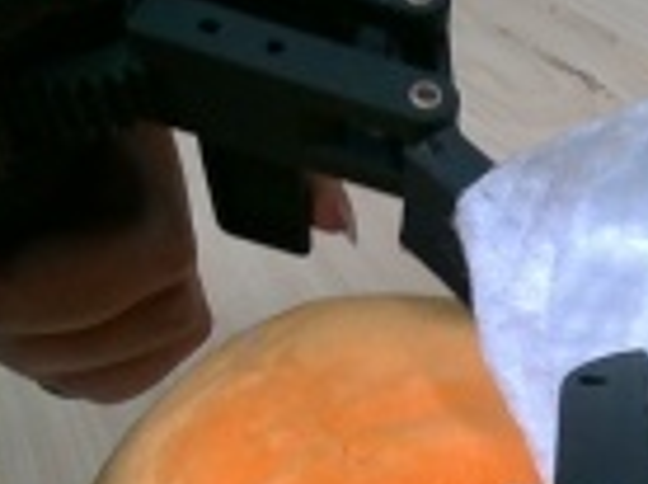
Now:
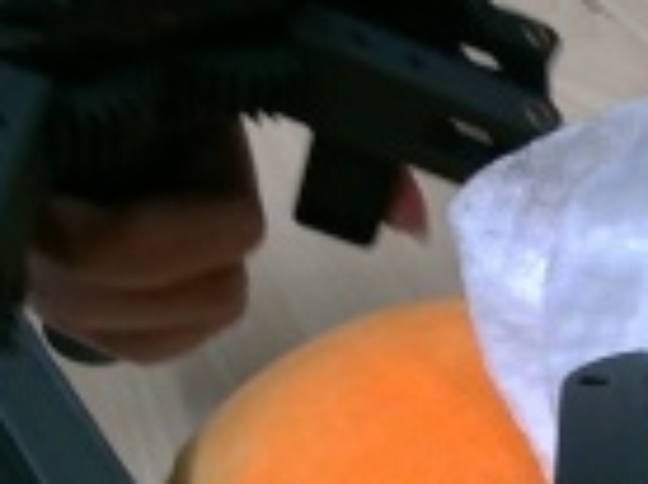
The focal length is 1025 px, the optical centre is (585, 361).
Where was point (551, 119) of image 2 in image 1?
moved
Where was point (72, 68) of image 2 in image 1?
moved
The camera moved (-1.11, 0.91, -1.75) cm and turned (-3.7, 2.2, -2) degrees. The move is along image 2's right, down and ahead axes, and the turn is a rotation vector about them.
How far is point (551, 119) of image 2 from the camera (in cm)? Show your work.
Match in image 1: it moved, so can't triangulate
Depth ≈ 19.1 cm
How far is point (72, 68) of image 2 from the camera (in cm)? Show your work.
Match in image 1: it moved, so can't triangulate
Depth ≈ 15.8 cm
